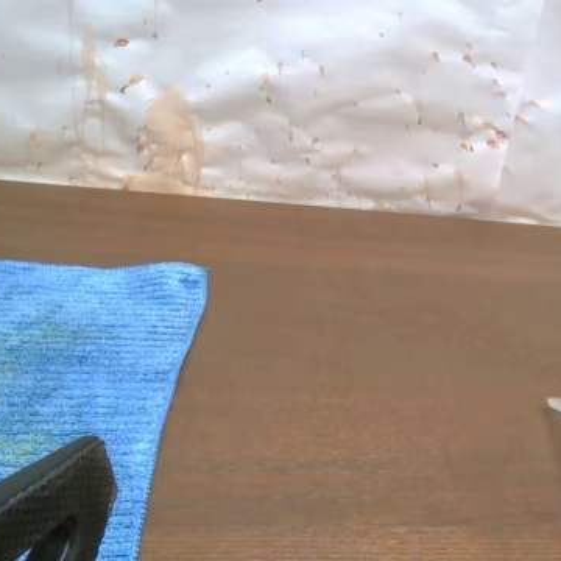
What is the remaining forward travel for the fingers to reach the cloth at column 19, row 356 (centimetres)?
19
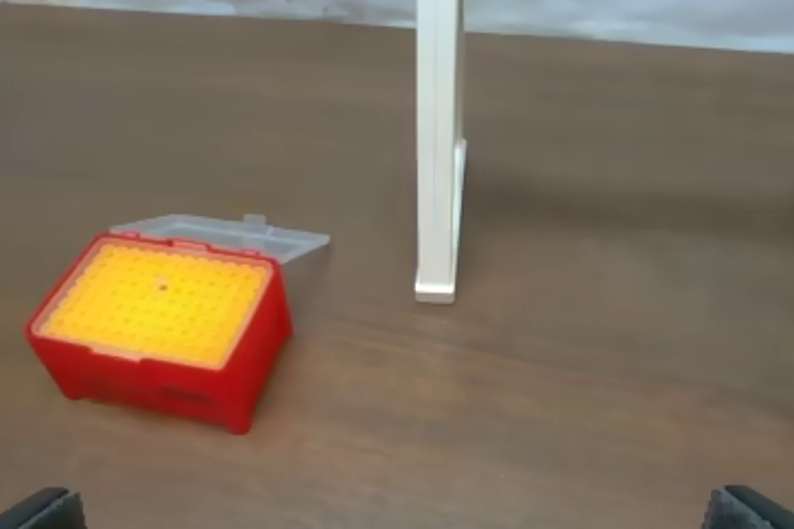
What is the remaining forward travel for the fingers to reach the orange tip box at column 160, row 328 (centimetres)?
25
